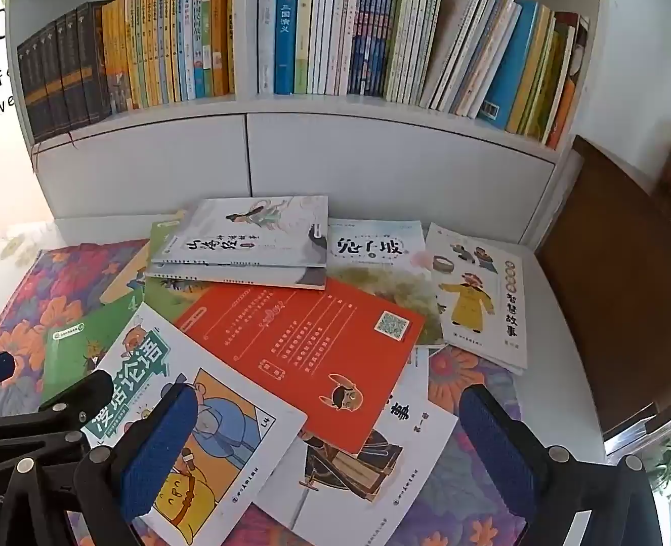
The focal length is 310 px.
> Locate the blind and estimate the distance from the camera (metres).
Not in this picture
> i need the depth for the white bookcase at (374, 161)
About 0.439 meters
